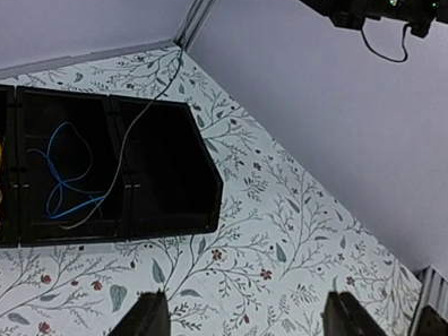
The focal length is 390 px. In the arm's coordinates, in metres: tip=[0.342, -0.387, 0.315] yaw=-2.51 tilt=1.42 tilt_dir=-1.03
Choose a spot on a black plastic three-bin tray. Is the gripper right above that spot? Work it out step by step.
Black plastic three-bin tray: pixel (164, 192)
Where the gripper would land: below the image
Offset right in the image: about 0.050 m
Offset up in the image: about 0.303 m
Image right, in the arm's axes = (cos(yaw), sin(yaw)) = (cos(-2.51), sin(-2.51)) = (-0.807, -0.590)
Image up, in the arm's axes = (-sin(yaw), cos(yaw)) = (0.590, -0.807)
Move = offset right * image right + offset up * image up = 0.050 * (-0.807, -0.590) + 0.303 * (0.590, -0.807) = (0.138, -0.274) m
Target = tip + move = (0.342, -0.387) + (0.138, -0.274) = (0.480, -0.661) m
Distance to move = sqrt(0.138^2 + (-0.274)^2) = 0.307 m
Lined up (within 0.02 m)? 0.307 >= 0.02, so no
